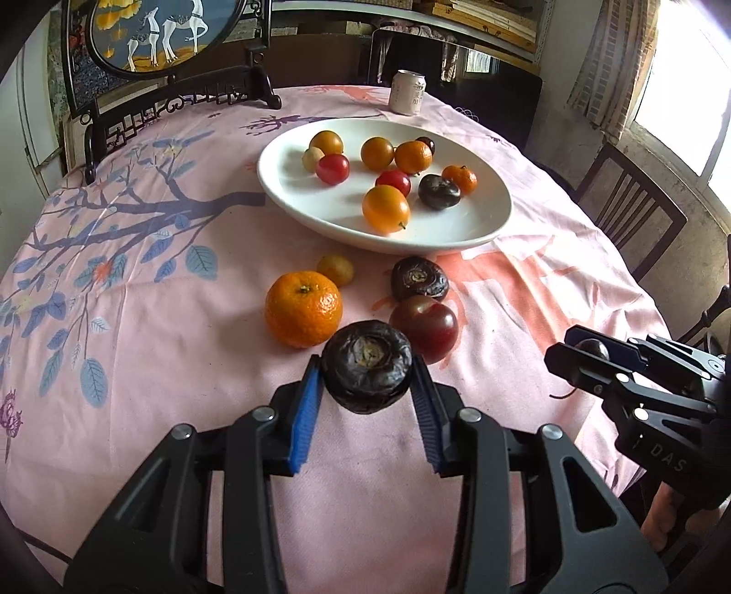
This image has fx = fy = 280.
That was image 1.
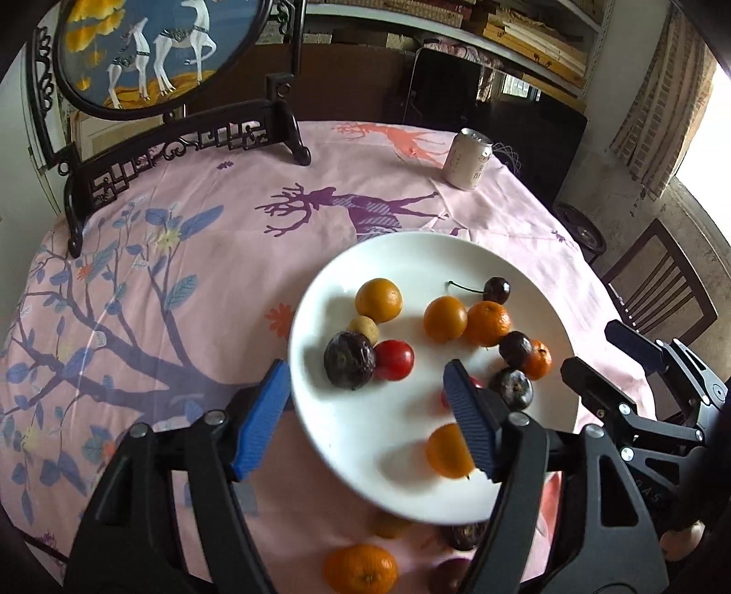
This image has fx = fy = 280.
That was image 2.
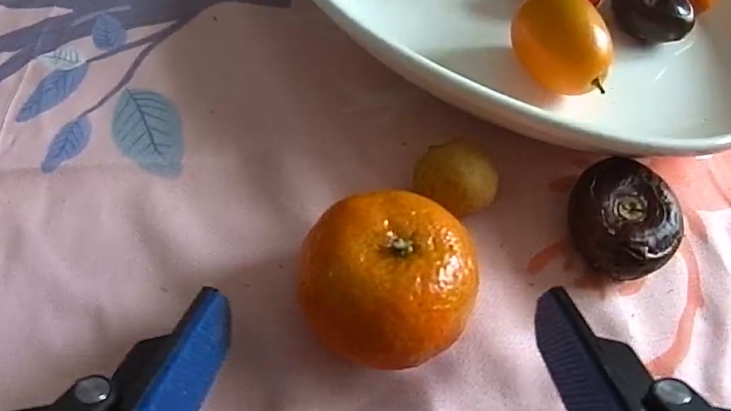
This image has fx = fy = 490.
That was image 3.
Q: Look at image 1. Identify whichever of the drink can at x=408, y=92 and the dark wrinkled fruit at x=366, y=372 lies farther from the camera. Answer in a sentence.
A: It would be the drink can.
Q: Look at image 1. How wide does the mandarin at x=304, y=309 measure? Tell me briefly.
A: 0.04 m
